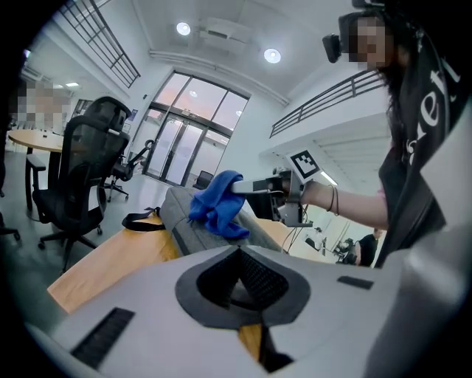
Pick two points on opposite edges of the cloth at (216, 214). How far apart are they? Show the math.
Real size ≈ 11.8 cm
Edge pixels: (213, 178), (219, 236)
Apparent size = √((219 − 213)² + (236 − 178)²) = 58 px
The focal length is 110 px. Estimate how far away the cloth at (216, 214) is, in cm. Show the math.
Distance from the camera = focal length × real size / apparent size = 110 × 11.8 / 58 = 22.4 cm
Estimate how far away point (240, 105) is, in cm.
377.4
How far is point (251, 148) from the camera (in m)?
3.862
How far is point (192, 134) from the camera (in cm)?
372.2
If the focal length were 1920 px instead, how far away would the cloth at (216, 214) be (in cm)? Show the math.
Distance from the camera = focal length × real size / apparent size = 1920 × 11.8 / 58 = 390.6 cm
